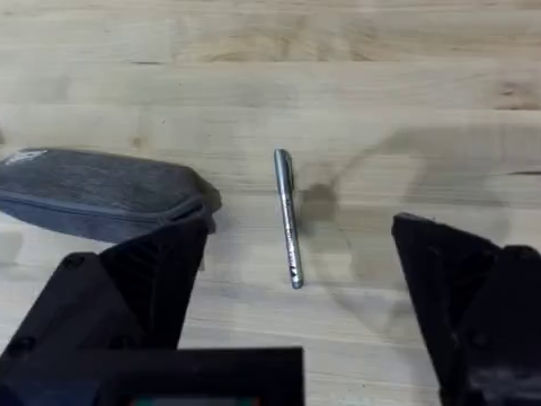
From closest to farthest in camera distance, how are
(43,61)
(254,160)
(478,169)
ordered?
(478,169) < (254,160) < (43,61)

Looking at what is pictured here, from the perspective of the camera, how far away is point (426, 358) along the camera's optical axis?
40.3cm

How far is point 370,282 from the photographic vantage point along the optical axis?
0.409 metres

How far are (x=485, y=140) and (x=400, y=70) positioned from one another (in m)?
0.104

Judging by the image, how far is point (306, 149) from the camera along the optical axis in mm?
414

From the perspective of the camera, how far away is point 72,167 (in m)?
0.410

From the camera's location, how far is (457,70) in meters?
0.376

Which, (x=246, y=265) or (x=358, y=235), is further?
(x=246, y=265)

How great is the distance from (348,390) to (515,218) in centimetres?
23.8

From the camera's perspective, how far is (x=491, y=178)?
1.235 feet

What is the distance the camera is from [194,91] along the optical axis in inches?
17.15

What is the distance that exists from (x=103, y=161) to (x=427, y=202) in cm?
32.1

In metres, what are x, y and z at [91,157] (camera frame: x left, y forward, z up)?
(0.179, 0.428, 0.046)

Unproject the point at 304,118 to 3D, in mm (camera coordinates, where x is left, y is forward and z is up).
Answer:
(-35, 412, 84)

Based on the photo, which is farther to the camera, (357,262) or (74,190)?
(357,262)

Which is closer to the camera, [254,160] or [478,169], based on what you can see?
[478,169]

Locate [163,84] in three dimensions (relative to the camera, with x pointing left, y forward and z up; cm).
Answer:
(11.2, 44.2, 12.6)

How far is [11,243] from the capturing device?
0.499 m

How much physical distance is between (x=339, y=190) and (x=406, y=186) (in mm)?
65

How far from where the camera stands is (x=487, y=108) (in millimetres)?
373

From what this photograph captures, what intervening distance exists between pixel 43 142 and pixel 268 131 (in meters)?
0.260

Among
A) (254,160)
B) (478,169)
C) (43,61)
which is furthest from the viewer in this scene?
(43,61)

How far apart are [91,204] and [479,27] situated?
0.386m
